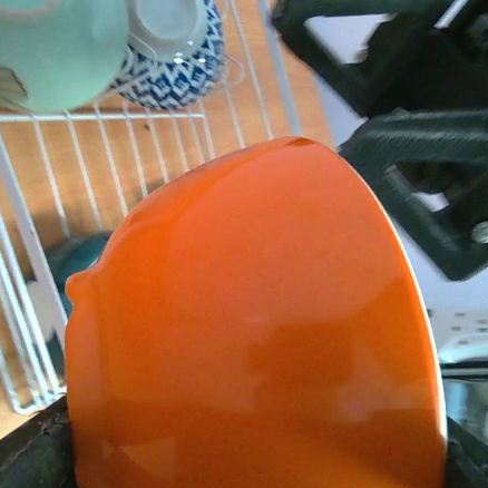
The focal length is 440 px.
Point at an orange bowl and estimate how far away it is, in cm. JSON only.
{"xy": [254, 383], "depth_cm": 7.2}
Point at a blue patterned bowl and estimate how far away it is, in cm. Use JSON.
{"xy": [155, 84], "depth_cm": 34.8}
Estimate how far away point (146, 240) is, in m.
0.086
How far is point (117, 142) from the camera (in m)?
0.387
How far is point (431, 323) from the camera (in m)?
0.552
